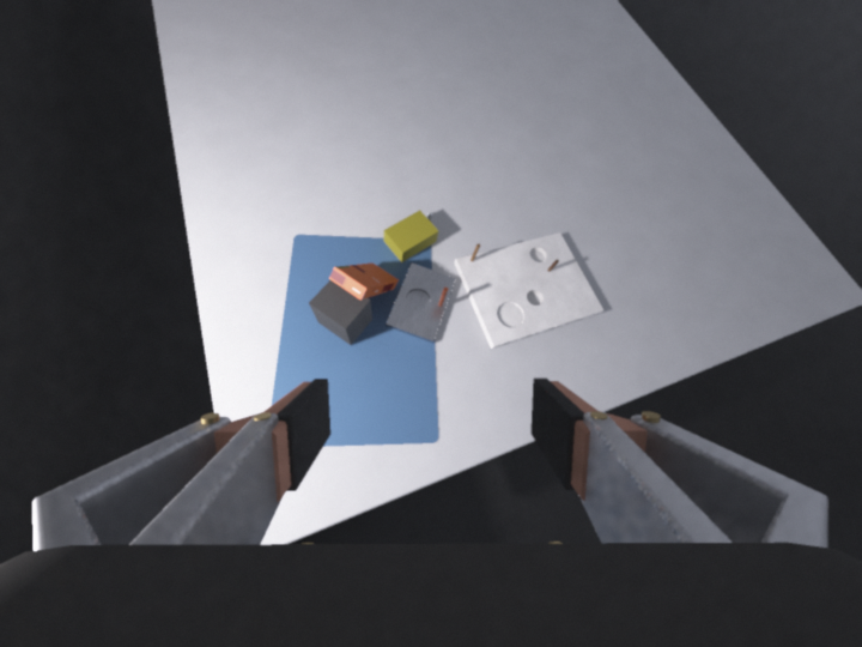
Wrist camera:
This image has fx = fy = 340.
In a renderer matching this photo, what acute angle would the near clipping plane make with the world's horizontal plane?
about 22 degrees
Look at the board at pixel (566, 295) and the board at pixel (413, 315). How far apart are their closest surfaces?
about 12 millimeters
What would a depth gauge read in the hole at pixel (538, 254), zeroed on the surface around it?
about 9 millimeters
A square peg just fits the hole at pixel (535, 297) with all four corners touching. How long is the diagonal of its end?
about 28 millimeters
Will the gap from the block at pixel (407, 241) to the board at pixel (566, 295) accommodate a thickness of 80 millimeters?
no
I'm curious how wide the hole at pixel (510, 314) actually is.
about 44 millimeters
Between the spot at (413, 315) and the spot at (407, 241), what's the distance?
about 120 millimeters
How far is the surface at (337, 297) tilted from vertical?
about 90 degrees
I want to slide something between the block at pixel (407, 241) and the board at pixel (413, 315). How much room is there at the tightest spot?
about 13 millimeters
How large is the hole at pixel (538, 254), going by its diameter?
about 30 millimeters
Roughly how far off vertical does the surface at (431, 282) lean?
about 90 degrees
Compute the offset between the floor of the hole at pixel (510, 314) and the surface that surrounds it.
about 5 millimeters
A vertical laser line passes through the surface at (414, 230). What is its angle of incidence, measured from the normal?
about 0 degrees
